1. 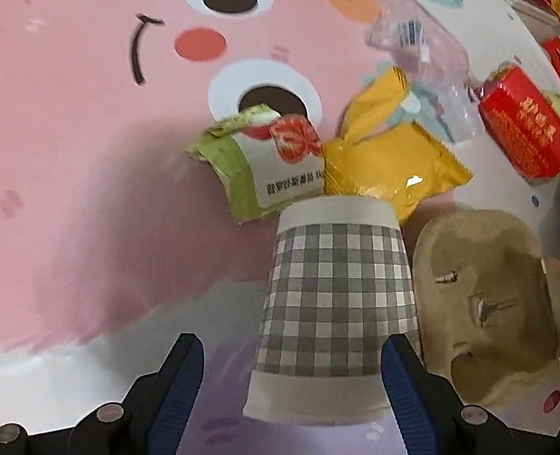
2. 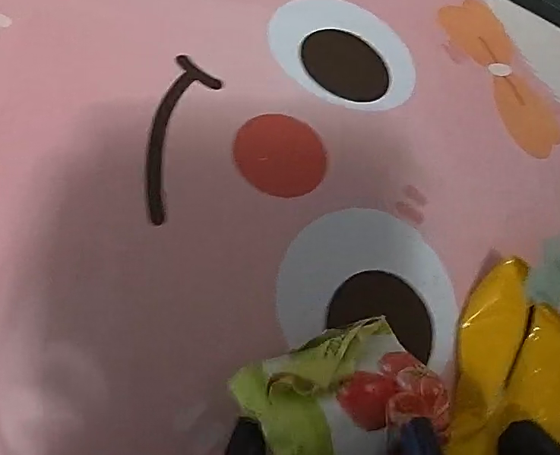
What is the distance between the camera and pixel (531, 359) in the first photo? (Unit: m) About 0.156 m
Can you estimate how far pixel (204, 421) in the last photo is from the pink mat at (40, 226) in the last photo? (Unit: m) About 0.072 m
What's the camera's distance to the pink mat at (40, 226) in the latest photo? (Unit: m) About 0.122 m
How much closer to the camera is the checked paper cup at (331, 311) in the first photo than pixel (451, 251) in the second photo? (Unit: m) 0.036 m
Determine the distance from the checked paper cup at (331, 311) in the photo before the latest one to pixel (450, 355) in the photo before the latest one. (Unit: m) About 0.058 m
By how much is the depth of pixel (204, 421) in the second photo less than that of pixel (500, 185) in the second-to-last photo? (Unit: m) 0.120 m
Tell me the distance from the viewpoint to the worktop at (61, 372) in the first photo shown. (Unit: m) About 0.133 m
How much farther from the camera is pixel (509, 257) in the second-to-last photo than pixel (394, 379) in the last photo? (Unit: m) 0.051 m
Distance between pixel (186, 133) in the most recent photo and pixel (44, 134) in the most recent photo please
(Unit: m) About 0.046 m
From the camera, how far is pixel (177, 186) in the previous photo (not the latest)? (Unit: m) About 0.175 m
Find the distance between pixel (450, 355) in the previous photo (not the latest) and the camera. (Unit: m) About 0.134 m
